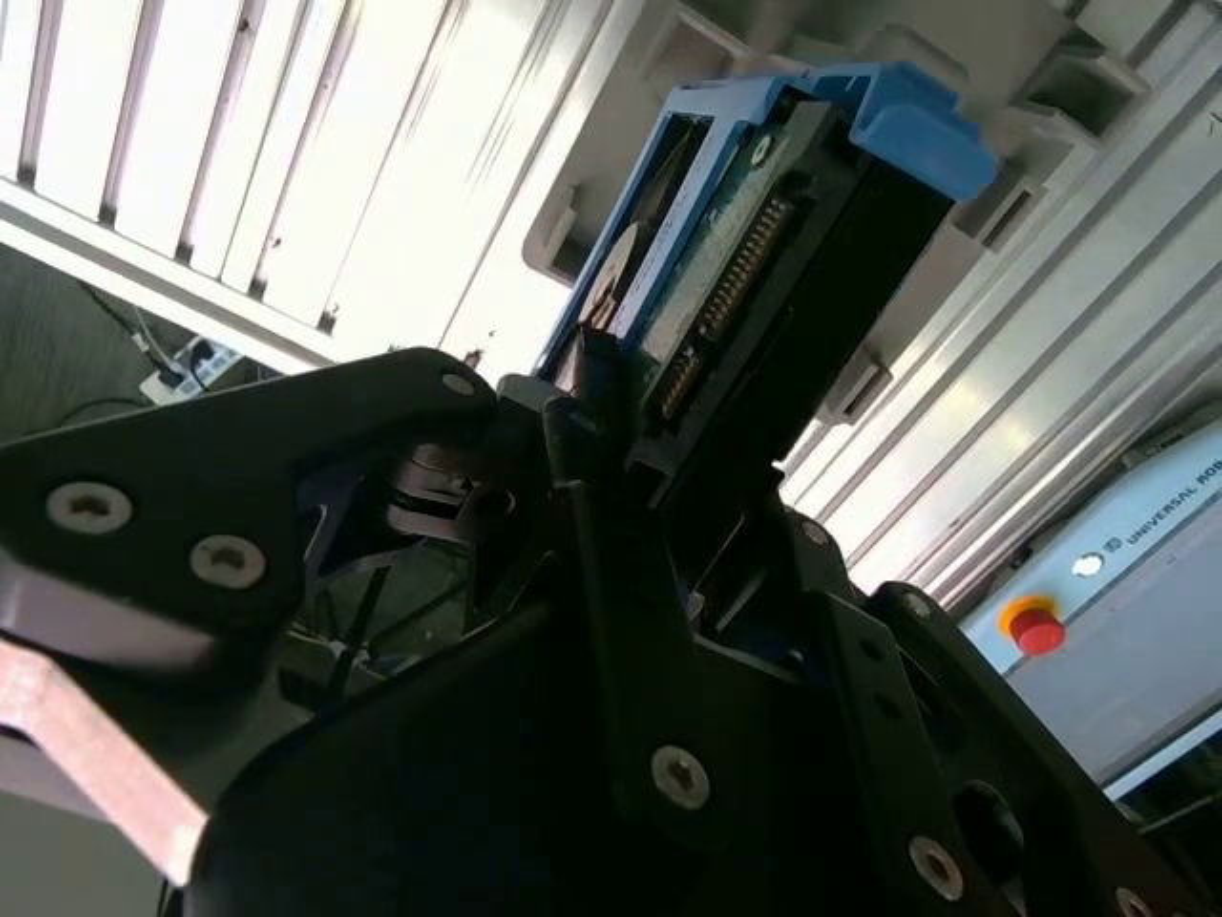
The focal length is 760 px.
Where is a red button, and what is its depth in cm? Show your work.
Location: (1037, 629)
Opposite edges: (1021, 612), (1053, 650)
Span in the image = sqrt((1053 - 1021)^2 + (650 - 612)^2) = 50 px
Real span: about 3.0 cm
Depth = focal length * real span / span in the image = 760 * 3.0 / 50 = 45.6 cm
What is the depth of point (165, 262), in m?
0.40
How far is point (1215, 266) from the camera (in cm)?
39.5
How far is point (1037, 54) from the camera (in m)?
0.34
